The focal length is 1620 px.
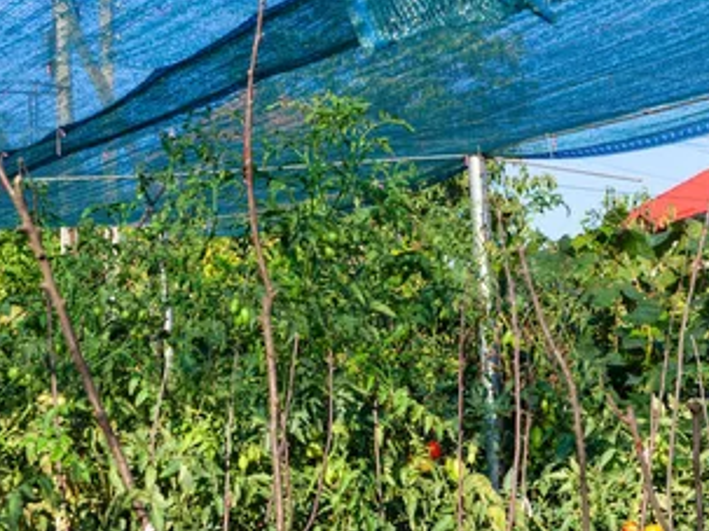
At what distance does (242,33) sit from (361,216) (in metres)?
0.79

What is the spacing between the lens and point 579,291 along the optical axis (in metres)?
4.62

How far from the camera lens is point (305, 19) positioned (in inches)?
158

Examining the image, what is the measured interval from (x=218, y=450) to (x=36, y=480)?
1.31ft

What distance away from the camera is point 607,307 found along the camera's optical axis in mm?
4665

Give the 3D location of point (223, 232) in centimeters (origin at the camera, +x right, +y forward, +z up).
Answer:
(-33, 404, 8)

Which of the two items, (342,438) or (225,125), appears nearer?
(342,438)

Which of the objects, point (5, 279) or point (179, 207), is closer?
point (179, 207)

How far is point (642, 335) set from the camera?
461 centimetres

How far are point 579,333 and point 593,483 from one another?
66 cm

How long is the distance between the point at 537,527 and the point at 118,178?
2306mm

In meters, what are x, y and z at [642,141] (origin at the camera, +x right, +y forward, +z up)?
(1.02, 5.80, 0.44)

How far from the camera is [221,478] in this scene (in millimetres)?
3480

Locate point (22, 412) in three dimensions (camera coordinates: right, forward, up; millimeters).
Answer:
(-747, 3603, -331)

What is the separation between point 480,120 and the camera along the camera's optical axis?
504cm

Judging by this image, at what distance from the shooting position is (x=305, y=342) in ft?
11.6

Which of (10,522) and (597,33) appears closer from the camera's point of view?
(10,522)

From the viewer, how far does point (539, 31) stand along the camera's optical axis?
14.2 feet

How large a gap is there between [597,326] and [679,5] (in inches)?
39.0

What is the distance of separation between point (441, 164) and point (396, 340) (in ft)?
6.24

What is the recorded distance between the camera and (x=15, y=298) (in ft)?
12.7
